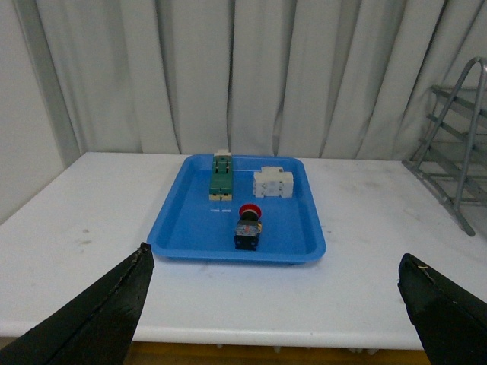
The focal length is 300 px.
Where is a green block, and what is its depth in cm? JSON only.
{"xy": [220, 177], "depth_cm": 61.3}
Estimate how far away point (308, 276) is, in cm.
43.9
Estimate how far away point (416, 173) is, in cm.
69.7
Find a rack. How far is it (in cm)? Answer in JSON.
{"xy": [443, 114], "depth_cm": 61.9}
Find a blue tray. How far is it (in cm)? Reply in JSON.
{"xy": [168, 232], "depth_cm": 49.6}
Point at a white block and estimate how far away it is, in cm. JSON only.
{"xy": [273, 183], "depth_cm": 59.8}
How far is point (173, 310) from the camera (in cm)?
38.7
